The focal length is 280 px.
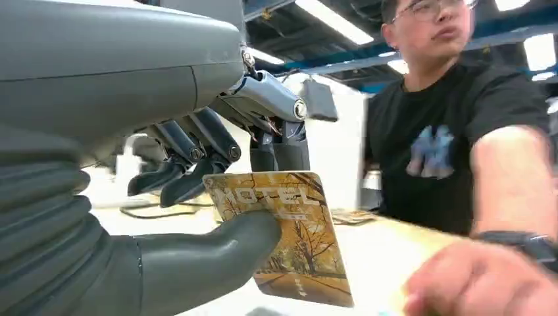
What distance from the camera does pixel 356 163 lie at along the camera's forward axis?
23.17 inches
